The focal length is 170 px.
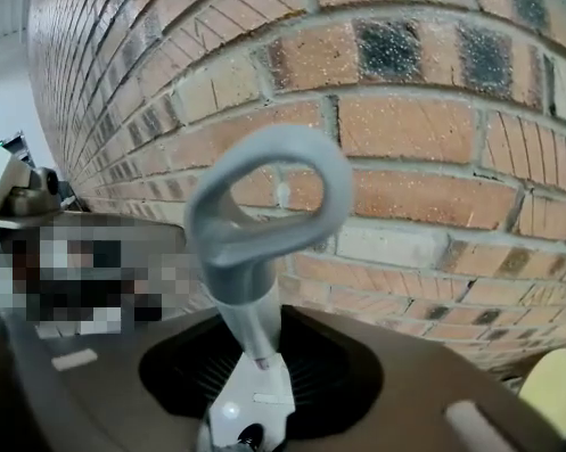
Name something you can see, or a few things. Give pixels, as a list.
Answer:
- brick wall [441,126]

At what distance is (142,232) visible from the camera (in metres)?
0.101

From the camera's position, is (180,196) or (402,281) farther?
(180,196)

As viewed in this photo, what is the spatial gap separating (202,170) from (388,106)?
221mm

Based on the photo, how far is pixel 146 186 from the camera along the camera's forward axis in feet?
1.007

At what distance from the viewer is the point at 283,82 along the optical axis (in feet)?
0.388

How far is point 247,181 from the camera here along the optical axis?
0.197m

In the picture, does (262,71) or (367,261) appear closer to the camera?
(262,71)

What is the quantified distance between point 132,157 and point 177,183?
0.491 ft

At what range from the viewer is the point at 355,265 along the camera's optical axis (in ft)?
0.683

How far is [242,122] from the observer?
15.4cm

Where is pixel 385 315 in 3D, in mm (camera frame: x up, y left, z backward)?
(-147, -169, -245)

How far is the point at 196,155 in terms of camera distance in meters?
0.202

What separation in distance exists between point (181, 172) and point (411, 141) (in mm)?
286

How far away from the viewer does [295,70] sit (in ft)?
0.356

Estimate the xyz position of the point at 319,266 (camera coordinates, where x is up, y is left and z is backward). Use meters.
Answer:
(-0.057, -0.051, -0.236)

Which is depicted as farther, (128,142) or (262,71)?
(128,142)

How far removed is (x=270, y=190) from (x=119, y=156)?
407mm
